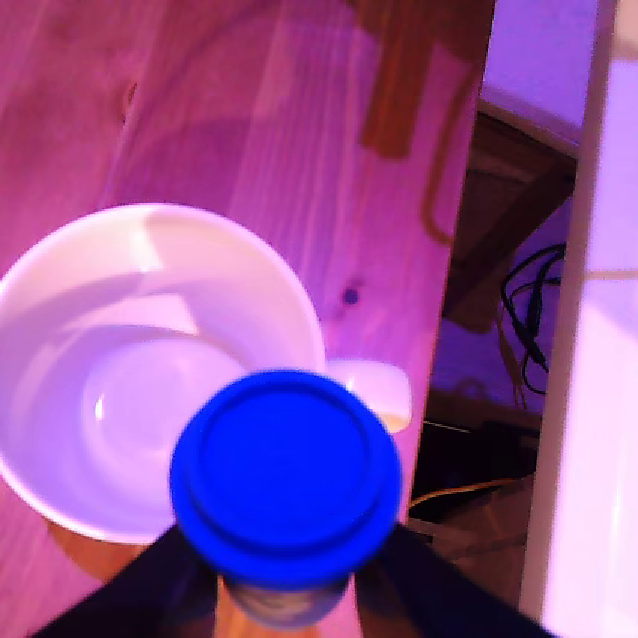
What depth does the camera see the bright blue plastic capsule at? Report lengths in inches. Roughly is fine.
Approx. 3 inches.
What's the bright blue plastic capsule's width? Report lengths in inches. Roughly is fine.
Approx. 1 inch.
